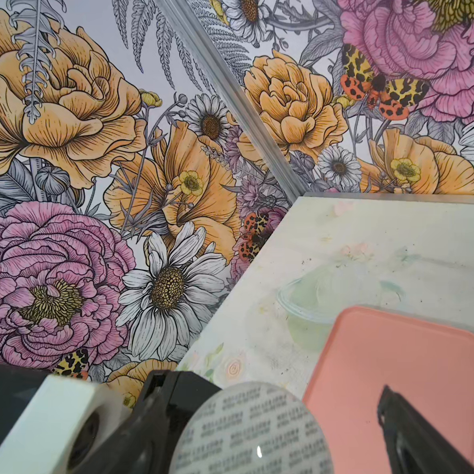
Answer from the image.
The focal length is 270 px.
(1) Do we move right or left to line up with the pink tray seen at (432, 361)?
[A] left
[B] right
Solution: [B]
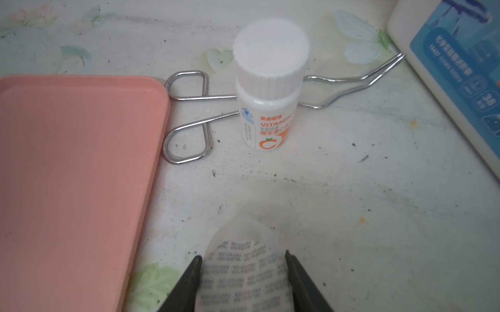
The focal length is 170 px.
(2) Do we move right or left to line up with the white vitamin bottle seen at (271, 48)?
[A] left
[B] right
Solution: [B]
